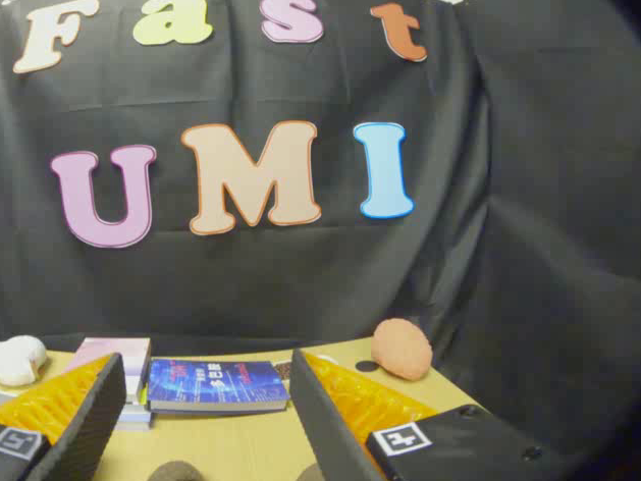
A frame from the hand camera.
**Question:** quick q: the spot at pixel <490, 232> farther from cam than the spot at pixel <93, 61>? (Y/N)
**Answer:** Y

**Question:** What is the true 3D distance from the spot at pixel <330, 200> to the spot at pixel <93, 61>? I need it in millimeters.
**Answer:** about 818 millimeters

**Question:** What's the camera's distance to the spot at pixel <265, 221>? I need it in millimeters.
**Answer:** about 869 millimeters

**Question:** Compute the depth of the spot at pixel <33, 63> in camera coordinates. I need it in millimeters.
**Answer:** about 556 millimeters

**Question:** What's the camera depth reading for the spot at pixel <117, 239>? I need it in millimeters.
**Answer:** about 761 millimeters

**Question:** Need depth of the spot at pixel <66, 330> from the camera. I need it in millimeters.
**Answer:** about 745 millimeters

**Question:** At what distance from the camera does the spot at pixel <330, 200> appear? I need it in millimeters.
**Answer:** about 913 millimeters

